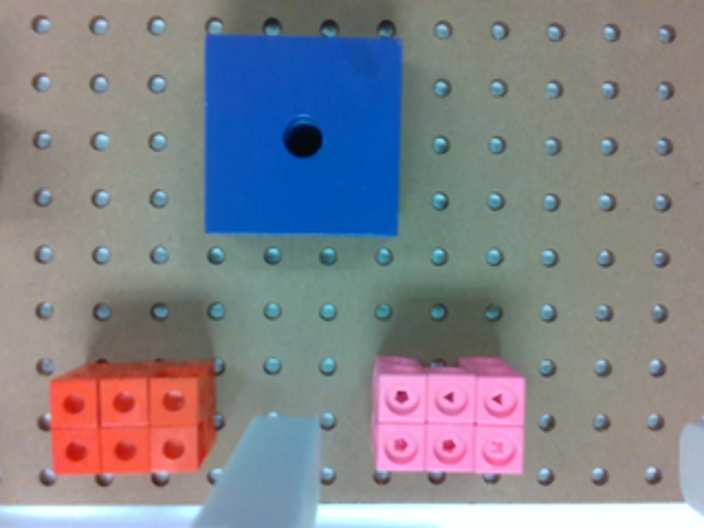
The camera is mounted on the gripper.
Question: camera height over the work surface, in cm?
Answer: 30.8 cm

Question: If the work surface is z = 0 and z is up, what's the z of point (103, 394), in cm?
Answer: 3.8 cm

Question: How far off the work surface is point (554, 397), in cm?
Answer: 0.0 cm

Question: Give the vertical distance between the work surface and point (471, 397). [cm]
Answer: 3.9 cm

